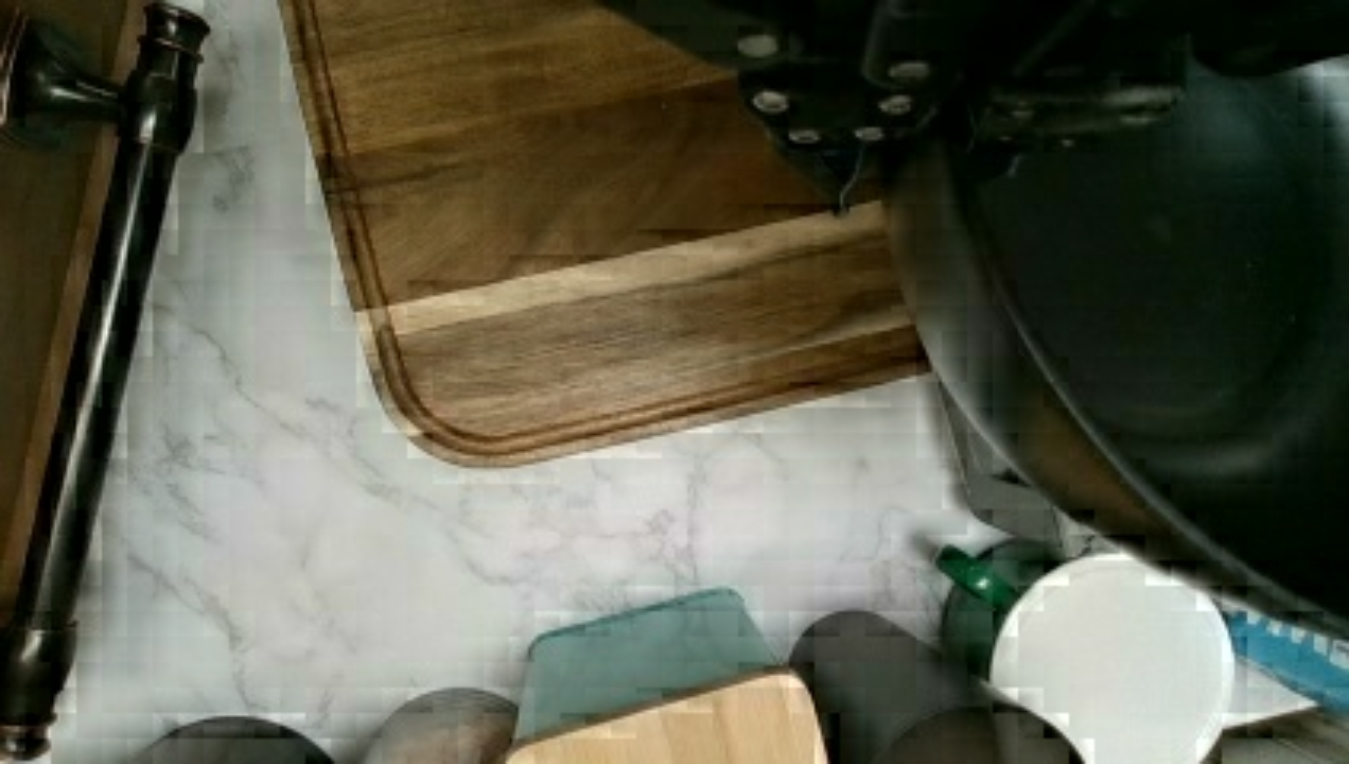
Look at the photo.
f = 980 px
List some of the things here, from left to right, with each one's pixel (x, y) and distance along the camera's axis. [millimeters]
1. wooden cutting board: [49, 202], 420 mm
2. black metal handle: [154, 113], 392 mm
3. wooden cutting board: [558, 227], 476 mm
4. white round lid: [1131, 663], 434 mm

